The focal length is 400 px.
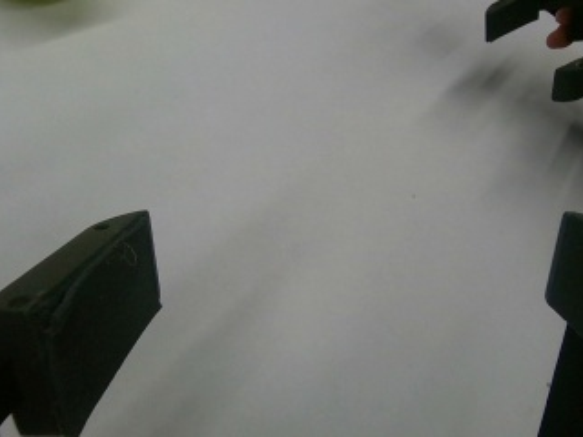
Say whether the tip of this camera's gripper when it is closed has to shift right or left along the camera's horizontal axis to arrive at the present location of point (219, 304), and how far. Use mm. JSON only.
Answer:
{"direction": "left", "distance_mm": 45}

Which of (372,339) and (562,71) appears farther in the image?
(562,71)

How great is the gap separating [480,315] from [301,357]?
10.3 cm

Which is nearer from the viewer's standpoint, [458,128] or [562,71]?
[562,71]

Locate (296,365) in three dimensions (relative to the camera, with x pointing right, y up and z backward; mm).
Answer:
(2, -61, -165)

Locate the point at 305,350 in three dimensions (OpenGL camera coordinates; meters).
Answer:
(0.006, -0.057, -0.169)

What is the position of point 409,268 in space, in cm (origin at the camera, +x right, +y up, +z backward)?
(6.2, -2.6, -20.6)

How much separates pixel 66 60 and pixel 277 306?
16.5 cm

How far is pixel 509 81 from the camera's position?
0.33m

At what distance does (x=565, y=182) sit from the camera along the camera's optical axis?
0.926 ft

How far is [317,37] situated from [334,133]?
89 mm

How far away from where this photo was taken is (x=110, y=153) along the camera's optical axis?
188 millimetres

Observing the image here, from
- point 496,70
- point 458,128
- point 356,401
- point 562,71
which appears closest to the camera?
point 356,401

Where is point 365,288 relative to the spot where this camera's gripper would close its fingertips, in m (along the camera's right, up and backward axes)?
(0.021, -0.032, -0.081)

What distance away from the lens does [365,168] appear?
232 mm

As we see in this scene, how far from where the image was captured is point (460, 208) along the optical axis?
0.784 feet

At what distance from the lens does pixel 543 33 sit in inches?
15.25

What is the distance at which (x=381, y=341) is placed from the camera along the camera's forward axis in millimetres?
181

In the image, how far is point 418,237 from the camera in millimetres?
218

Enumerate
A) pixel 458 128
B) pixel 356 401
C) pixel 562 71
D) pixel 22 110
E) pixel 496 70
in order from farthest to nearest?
1. pixel 496 70
2. pixel 458 128
3. pixel 562 71
4. pixel 22 110
5. pixel 356 401

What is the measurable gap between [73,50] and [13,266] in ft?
0.40

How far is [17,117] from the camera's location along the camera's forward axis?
0.18 meters

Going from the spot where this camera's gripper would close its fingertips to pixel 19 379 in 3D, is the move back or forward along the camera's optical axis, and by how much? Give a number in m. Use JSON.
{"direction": "back", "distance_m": 0.051}

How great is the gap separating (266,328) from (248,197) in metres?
0.07

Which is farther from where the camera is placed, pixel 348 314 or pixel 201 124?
pixel 201 124

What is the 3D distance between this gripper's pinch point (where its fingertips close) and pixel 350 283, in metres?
0.09

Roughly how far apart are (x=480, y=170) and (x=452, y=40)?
0.14 metres
